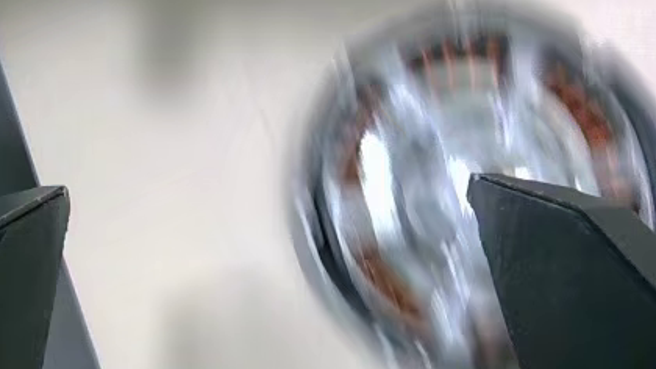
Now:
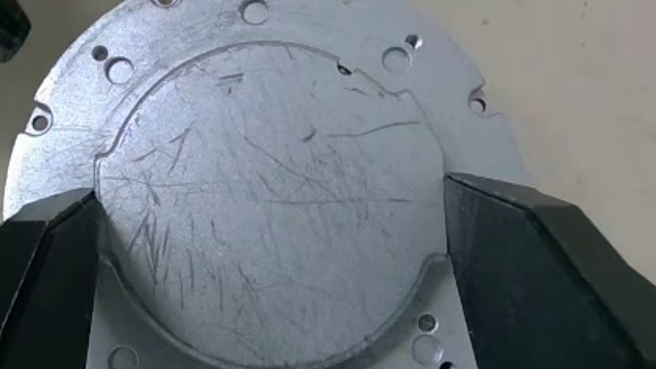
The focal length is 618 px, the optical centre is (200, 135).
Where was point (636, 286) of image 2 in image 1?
on the gripper
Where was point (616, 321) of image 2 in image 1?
on the gripper
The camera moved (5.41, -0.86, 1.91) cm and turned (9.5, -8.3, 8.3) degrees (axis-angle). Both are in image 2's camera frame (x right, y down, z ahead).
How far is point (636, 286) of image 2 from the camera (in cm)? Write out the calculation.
Match in image 1: it moves with the camera, so can't triangulate
Depth ~ 6.5 cm
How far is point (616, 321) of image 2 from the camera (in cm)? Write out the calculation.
Match in image 1: it moves with the camera, so can't triangulate
Depth ~ 6.2 cm
